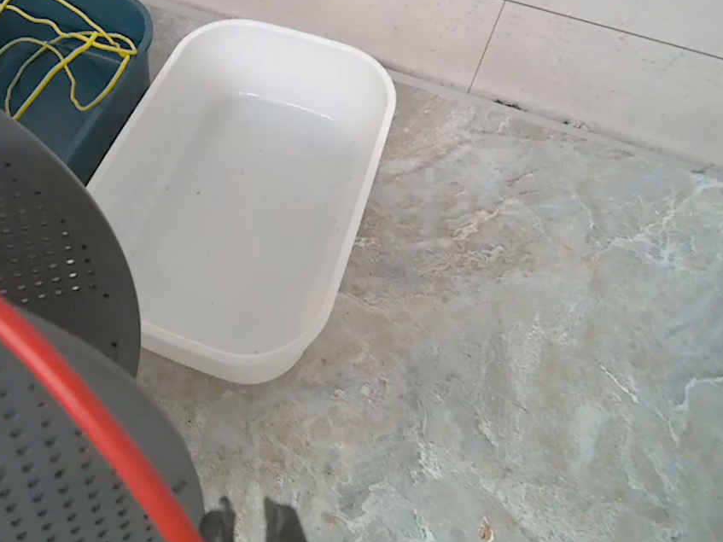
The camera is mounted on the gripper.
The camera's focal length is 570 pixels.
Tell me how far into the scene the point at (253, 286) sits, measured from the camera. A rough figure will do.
approx. 385 mm
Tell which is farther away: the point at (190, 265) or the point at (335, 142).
the point at (335, 142)
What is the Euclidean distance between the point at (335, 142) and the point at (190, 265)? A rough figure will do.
approx. 147 mm
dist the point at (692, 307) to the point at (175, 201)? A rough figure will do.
approx. 361 mm
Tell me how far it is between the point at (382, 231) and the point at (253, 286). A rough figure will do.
approx. 103 mm
